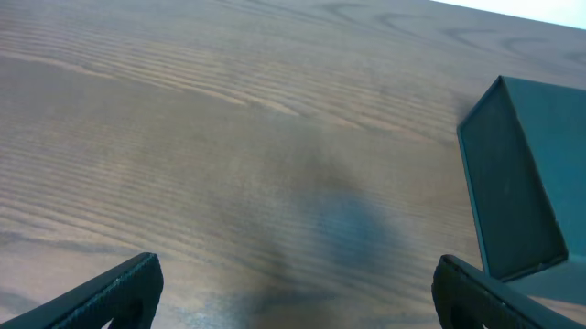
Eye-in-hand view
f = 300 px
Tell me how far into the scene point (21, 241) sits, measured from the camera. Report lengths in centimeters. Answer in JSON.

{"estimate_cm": 23.3}

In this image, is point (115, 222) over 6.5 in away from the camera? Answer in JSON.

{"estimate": true}

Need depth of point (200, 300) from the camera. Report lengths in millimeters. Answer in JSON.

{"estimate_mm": 222}

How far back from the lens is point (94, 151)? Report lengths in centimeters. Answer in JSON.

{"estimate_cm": 28.6}

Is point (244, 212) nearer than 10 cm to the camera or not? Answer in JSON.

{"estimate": false}

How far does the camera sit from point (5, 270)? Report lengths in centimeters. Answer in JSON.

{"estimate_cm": 22.0}

